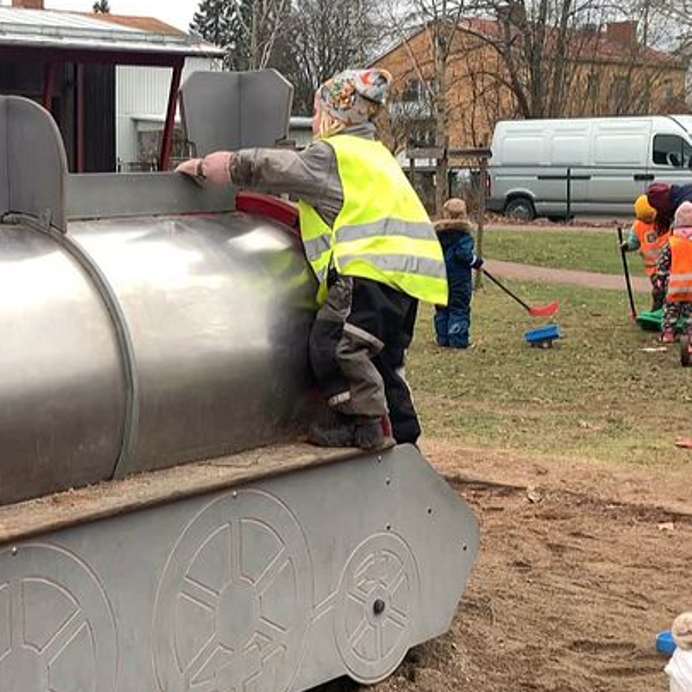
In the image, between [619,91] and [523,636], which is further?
[619,91]

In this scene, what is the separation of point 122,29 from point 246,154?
12.2 metres

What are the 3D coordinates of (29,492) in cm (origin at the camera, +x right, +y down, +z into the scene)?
(-78, 36, 352)

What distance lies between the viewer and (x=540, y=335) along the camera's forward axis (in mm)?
13676

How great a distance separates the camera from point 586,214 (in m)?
32.0

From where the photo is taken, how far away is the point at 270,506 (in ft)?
13.4

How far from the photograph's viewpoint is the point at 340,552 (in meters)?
4.37

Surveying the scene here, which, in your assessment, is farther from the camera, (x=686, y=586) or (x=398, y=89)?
(x=398, y=89)

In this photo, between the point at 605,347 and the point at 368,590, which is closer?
the point at 368,590

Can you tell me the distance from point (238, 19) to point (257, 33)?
4059 mm

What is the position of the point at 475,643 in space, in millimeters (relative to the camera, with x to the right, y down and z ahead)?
(466, 1068, 5076)

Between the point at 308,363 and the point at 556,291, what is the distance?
1471cm

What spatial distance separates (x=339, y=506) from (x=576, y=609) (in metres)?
1.58

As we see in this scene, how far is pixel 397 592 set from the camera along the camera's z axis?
4645 mm

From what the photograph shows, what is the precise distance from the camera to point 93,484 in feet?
12.1

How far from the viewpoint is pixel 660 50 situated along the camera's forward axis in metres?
49.7

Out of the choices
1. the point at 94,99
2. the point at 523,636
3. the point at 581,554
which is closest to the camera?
the point at 523,636

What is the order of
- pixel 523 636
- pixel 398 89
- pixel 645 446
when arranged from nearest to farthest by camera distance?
1. pixel 523 636
2. pixel 645 446
3. pixel 398 89

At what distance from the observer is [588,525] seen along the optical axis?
6.74m

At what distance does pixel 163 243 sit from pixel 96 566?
0.99m

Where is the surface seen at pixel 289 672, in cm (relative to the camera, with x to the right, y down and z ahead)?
(-17, 98, 423)

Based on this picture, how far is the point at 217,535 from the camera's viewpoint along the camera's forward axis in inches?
155

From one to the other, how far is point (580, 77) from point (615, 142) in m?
15.5
